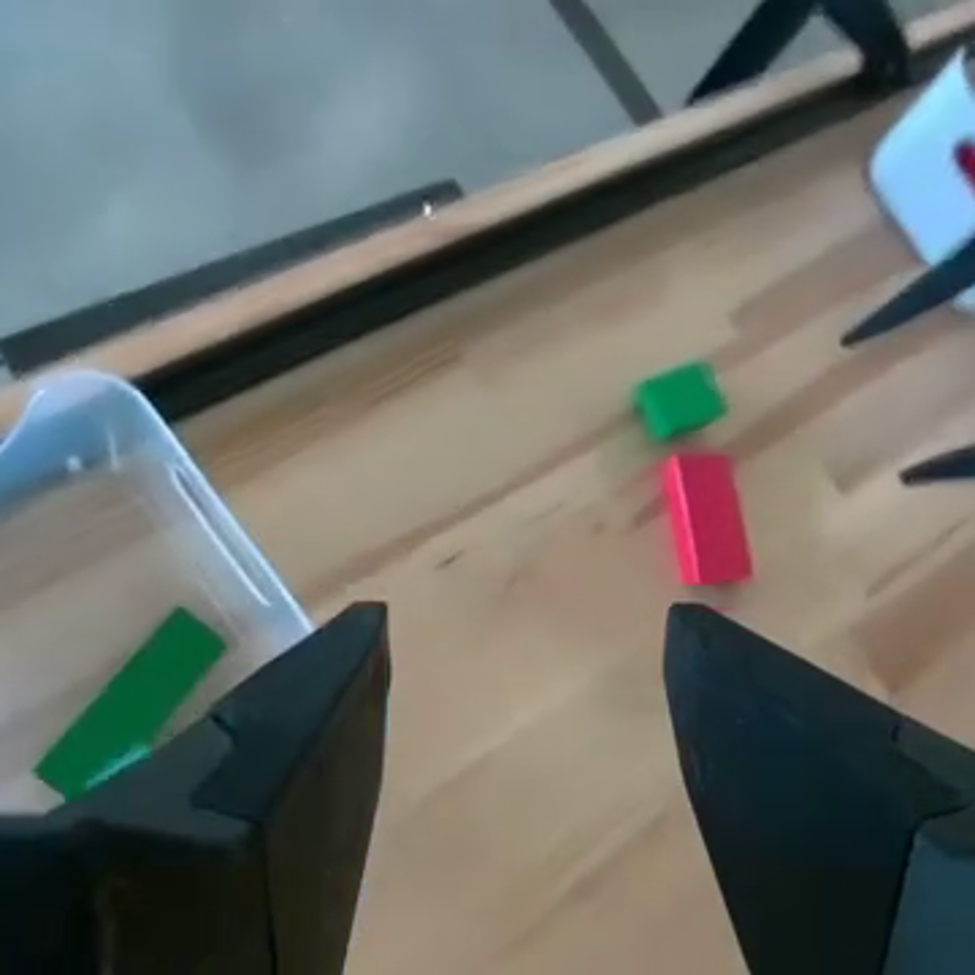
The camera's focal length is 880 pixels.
### As the wrist camera sees it, which direction, left or right, brings the gripper toward contact with the green bar @ (131,697)?
Left

### If the green bar @ (131,697) rolls and bumps the small green block @ (678,402), does the small green block @ (678,402) get pushed right or left as the camera sees it?
Right

### If the items were listed from top to bottom as they appear in the image, would the small green block @ (678,402) come before the green bar @ (131,697)?
Yes

### Would pushing the small green block @ (678,402) toward the gripper mean moving it rightward in the camera's view?
No

